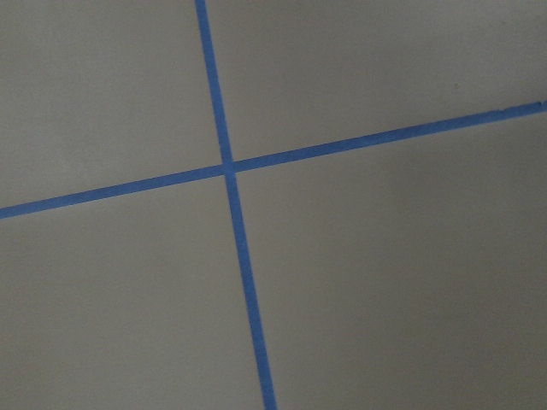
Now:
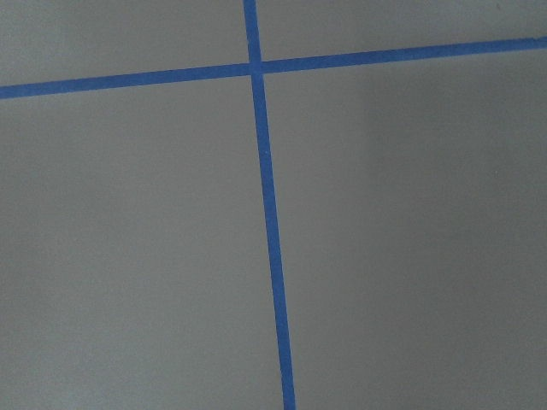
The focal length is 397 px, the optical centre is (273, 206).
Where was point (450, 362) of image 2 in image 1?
out of view
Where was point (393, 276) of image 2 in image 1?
[437, 332]
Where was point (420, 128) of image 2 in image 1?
[444, 176]
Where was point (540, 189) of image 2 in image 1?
out of view
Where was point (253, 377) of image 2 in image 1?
out of view
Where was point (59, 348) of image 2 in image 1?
out of view
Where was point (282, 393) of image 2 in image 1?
out of view
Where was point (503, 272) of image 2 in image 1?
out of view
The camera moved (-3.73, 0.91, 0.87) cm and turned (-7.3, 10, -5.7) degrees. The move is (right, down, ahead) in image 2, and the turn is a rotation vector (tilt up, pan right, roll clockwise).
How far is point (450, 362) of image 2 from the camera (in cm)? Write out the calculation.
Same point in image 1: out of view, so can't triangulate
Depth by eye ≈ 34.2 cm
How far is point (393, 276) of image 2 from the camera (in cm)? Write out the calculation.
Same point in image 1: (437, 332)
Lens distortion: small
With the camera's turn undone = (437, 332) rotated by (7.3, -10, 5.7) degrees = (347, 284)
Shift in x = 347 − 393 = -46 px
Pixels from centre = 347 − 273 = 74 px
Depth = (focal length × move right − pixels from centre × move ahead) / shift = (397 × (-3.73) − 74 × 0.87) / (-46) = (-1480.81 − 64.38) / (-46) = -1545.19 / (-46) = 33.6 cm
